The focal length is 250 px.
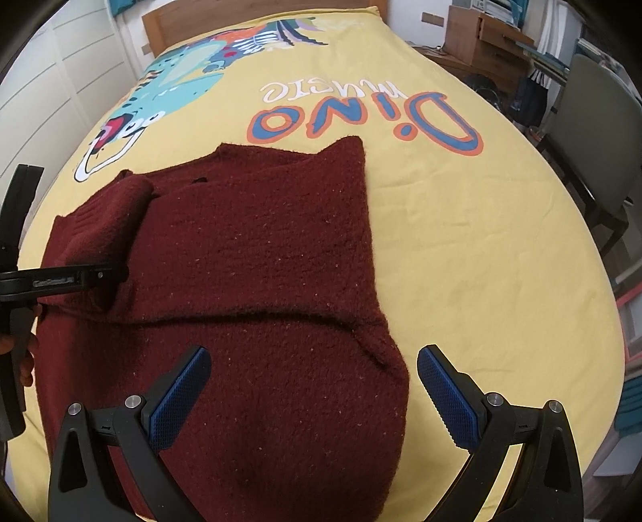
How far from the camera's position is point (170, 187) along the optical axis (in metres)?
0.244

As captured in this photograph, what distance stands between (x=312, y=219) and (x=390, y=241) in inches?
2.65

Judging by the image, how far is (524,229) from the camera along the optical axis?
19.8cm

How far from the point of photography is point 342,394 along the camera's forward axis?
148 millimetres

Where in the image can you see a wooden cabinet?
[478, 36]

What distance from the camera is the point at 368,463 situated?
4.97 inches

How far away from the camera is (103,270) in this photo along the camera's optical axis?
157mm

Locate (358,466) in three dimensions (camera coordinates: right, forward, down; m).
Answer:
(0.027, 0.126, 0.126)

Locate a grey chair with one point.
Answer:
(594, 132)

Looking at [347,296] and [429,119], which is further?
[429,119]

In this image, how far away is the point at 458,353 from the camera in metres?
0.159

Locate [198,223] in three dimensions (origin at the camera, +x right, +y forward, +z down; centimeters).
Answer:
(-11.5, 21.7, -5.0)

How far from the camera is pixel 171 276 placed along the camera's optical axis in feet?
0.643

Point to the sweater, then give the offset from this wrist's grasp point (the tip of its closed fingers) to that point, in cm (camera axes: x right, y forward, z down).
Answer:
(261,248), offset (-4.6, 6.8, -5.8)

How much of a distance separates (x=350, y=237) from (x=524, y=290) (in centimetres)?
17.4

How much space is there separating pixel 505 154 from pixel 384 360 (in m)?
0.355

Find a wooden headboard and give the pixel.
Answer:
(256, 11)

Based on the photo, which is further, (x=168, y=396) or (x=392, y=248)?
(x=392, y=248)

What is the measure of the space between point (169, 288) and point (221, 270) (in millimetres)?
54

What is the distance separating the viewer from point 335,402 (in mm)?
147

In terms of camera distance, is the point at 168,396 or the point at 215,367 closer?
the point at 168,396

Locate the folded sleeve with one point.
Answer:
(104, 216)

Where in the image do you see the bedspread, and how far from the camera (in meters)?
(461, 241), 0.196 meters
